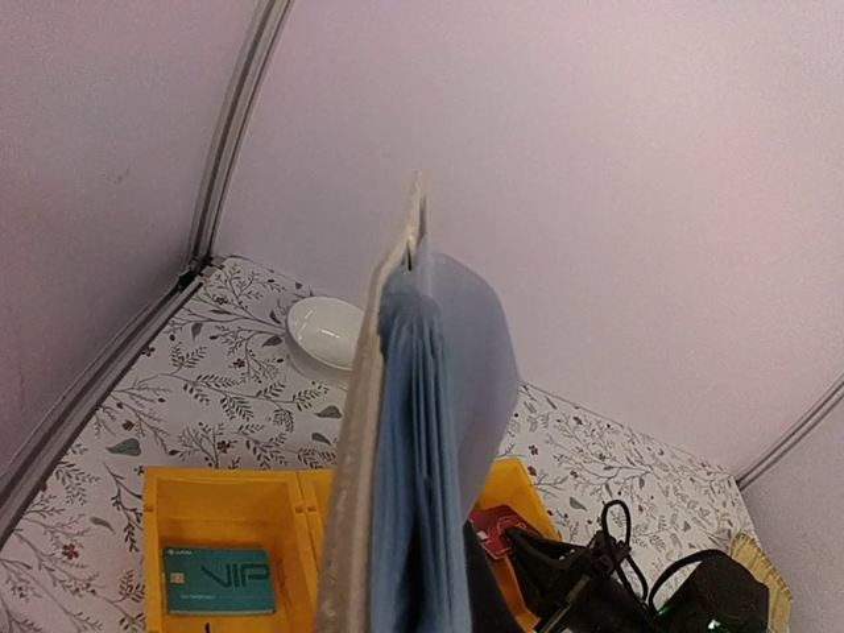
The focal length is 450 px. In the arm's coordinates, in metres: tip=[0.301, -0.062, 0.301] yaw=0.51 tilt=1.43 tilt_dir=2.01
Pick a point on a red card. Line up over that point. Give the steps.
Red card: at (491, 521)
Going straight down, the gripper lands: below the picture
Error right in the picture ~ 0.193 m
Error up in the picture ~ 0.160 m
Picture right, in the arm's axes = (cos(yaw), sin(yaw)) = (cos(0.51), sin(0.51)) = (0.873, 0.488)
Picture up, in the arm's axes = (-sin(yaw), cos(yaw)) = (-0.488, 0.873)
Move = error right * picture right + error up * picture up = 0.193 * (0.873, 0.488) + 0.160 * (-0.488, 0.873) = (0.090, 0.234) m
New position = tip + move = (0.301, -0.062) + (0.090, 0.234) = (0.391, 0.172) m
Distance to move = sqrt(0.090**2 + 0.234**2) = 0.251 m
Lined up already (within 0.02 m)? 0.251 >= 0.02, so no
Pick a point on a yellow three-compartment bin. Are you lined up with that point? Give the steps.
Yellow three-compartment bin: at (273, 511)
Going straight down, the gripper lands: below the picture
Error right in the picture ~ -0.003 m
Error up in the picture ~ 0.131 m
Picture right, in the arm's axes = (cos(yaw), sin(yaw)) = (cos(0.51), sin(0.51)) = (0.873, 0.488)
Picture up, in the arm's axes = (-sin(yaw), cos(yaw)) = (-0.488, 0.873)
Move = error right * picture right + error up * picture up = -0.003 * (0.873, 0.488) + 0.131 * (-0.488, 0.873) = (-0.067, 0.113) m
New position = tip + move = (0.301, -0.062) + (-0.067, 0.113) = (0.234, 0.051) m
Distance to move = sqrt((-0.067)**2 + 0.113**2) = 0.131 m
Lined up (within 0.02 m)? 0.131 >= 0.02, so no
